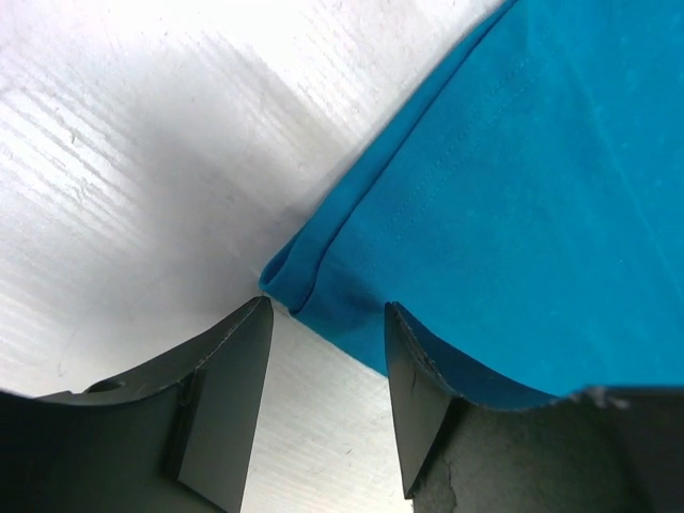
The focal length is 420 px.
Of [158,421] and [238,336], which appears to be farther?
[238,336]

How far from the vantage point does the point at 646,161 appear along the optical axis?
17.8 cm

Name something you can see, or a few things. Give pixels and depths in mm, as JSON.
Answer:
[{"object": "table", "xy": [214, 119], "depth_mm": 123}]

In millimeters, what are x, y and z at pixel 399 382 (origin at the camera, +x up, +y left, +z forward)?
(-31, -15, 109)

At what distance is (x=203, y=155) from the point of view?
126mm

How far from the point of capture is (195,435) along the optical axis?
0.075 m

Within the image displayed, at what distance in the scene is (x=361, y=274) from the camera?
6.21 inches

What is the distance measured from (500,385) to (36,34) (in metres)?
0.134

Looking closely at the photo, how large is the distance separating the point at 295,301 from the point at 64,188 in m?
0.079

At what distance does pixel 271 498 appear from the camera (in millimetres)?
189

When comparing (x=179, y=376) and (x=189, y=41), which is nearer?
(x=179, y=376)

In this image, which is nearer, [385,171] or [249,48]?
[249,48]

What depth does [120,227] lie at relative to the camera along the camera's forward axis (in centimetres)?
12.7

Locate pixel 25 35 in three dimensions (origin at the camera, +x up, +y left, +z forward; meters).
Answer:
(0.056, 0.078, 0.103)

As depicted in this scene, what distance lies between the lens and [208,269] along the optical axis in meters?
0.140

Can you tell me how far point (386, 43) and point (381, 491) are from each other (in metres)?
0.200

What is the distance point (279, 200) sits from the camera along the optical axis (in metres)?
0.138

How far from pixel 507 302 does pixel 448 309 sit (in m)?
0.029
